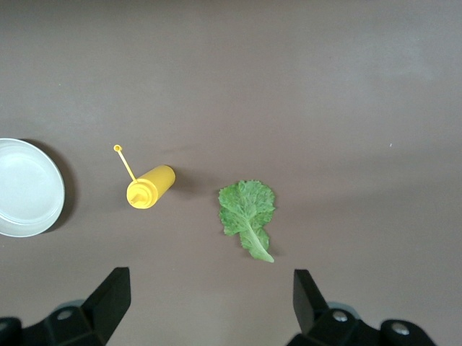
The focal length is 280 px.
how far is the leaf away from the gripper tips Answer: Distance is 38.5 cm.
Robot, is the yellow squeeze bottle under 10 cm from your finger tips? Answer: no
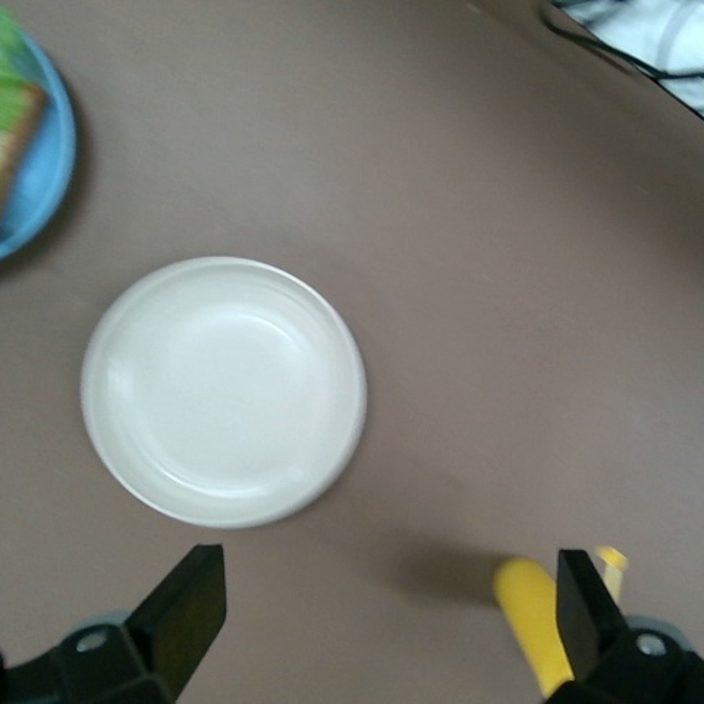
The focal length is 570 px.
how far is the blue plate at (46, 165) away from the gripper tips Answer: Distance is 41.7 cm.
